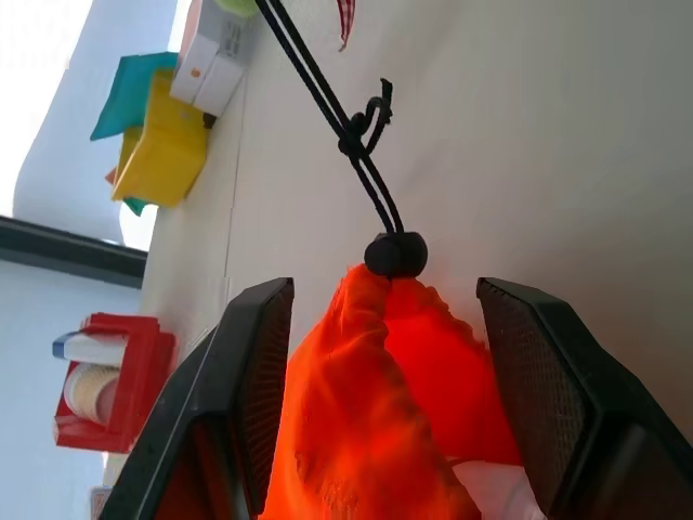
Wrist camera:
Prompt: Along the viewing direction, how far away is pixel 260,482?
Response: Approximately 7.4 centimeters

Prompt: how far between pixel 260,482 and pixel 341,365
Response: Approximately 3.1 centimeters

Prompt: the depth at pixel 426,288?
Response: Approximately 11.8 centimeters

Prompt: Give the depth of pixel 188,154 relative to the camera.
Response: Approximately 49.2 centimeters

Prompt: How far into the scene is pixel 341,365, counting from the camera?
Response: Approximately 9.7 centimeters

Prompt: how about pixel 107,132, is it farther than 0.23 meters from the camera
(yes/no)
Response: Yes

